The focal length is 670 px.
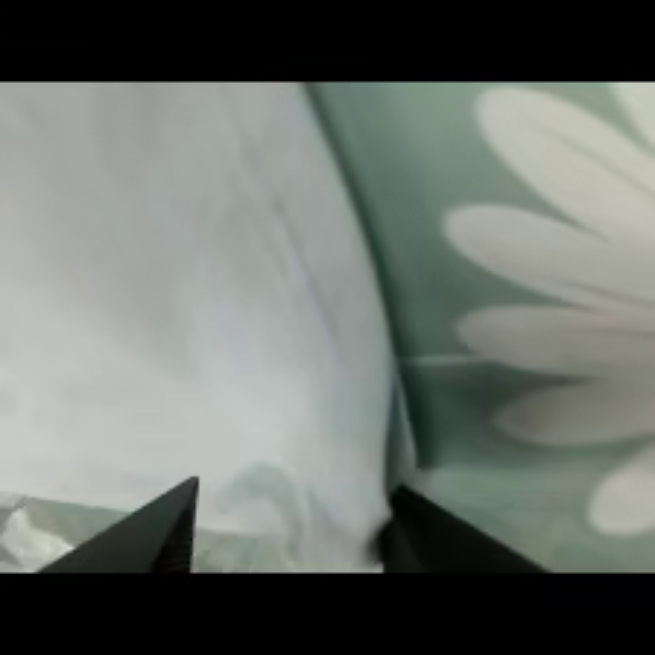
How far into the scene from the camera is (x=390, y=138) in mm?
122

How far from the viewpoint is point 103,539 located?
145mm

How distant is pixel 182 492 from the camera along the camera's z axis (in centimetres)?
17.6

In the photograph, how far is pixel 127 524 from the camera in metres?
0.15

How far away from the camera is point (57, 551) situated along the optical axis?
1.218ft

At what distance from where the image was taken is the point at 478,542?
0.15 meters

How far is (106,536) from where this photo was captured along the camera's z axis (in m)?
0.15

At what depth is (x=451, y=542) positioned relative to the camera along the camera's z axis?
5.77 inches

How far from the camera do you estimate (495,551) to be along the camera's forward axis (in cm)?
14.2
